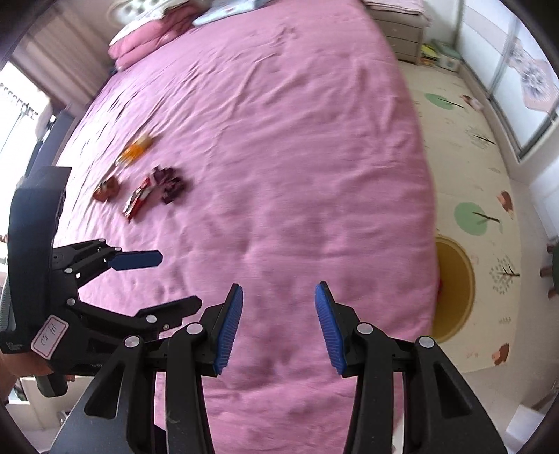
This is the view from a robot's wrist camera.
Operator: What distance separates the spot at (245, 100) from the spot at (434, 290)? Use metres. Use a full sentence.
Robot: The distance from the spot at (245, 100) to the spot at (434, 290) is 0.496 m.
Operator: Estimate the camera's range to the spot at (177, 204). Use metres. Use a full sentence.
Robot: The spot at (177, 204) lies at roughly 0.357 m from the camera.
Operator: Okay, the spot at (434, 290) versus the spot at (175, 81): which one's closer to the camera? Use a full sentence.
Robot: For the spot at (434, 290) versus the spot at (175, 81), closer to the camera is the spot at (434, 290).
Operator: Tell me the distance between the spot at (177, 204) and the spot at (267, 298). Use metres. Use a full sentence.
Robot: The distance separating the spot at (177, 204) and the spot at (267, 298) is roughly 0.233 m.
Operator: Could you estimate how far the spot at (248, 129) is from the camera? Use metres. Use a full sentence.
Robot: The distance between the lens and the spot at (248, 129) is 0.364 m.
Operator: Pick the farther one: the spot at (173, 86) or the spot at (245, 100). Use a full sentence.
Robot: Measured from the camera, the farther of the spot at (173, 86) and the spot at (245, 100) is the spot at (173, 86).
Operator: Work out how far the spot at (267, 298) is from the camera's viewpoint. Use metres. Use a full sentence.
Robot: The image puts the spot at (267, 298) at a depth of 0.273 m.
